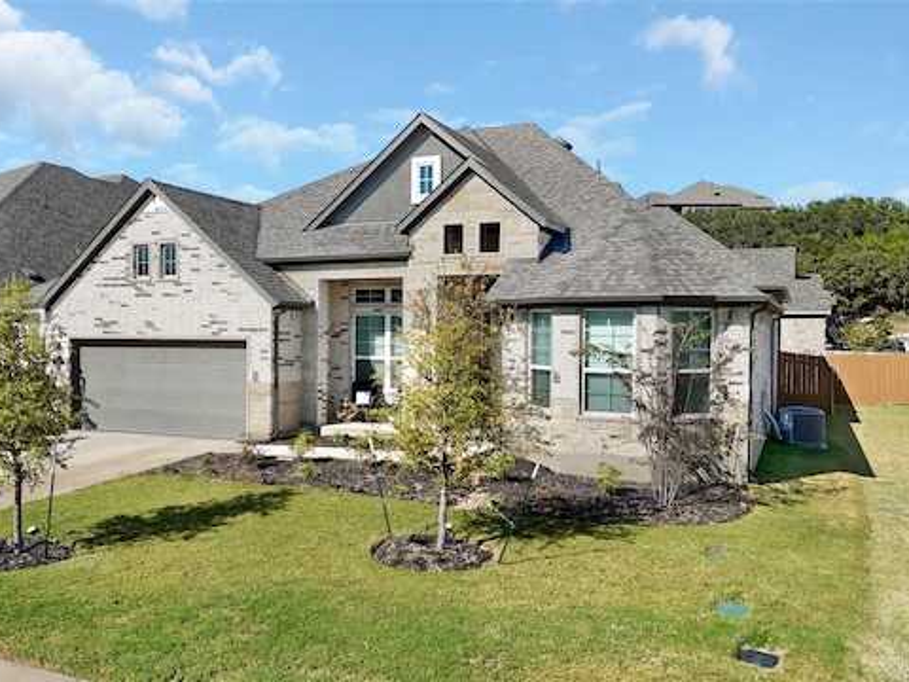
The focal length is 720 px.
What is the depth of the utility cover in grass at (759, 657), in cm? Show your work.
Opposite edges: (737, 652), (780, 663)
True size ~ 39.5 cm
Size in pixels = sqrt((780 - 737)**2 + (663 - 652)**2) = 44 px
Distance = focal length * true size / size in pixels = 720 * 39.5 / 44 = 646.4 cm
